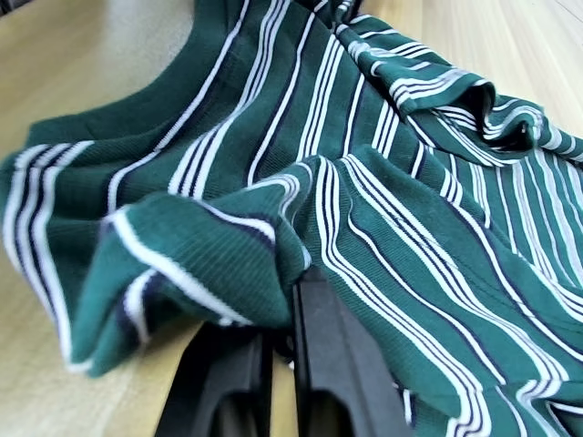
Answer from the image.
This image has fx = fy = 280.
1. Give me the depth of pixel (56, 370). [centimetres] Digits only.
8.6
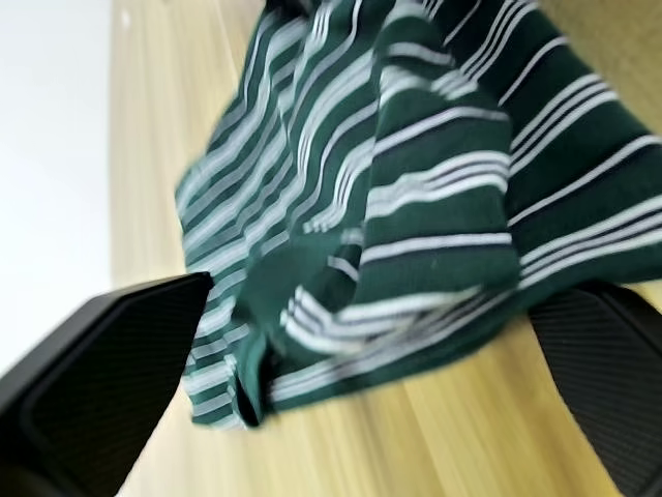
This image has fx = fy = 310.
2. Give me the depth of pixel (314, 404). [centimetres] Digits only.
17.0
